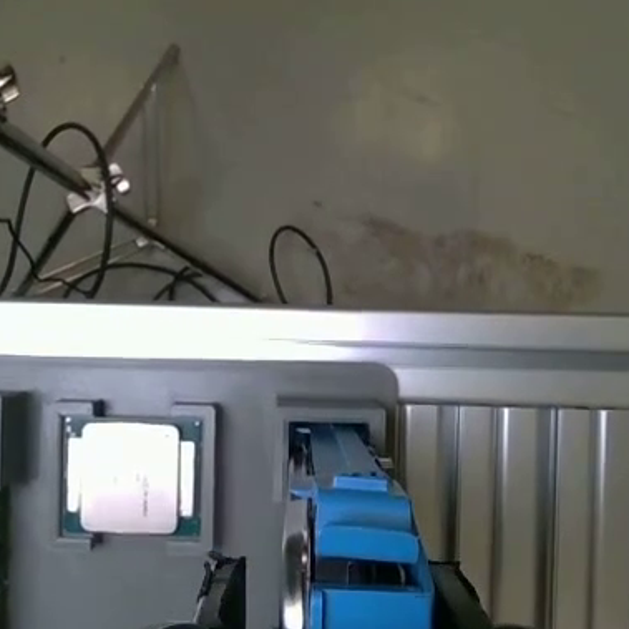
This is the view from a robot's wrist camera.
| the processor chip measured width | 0.054 m. |
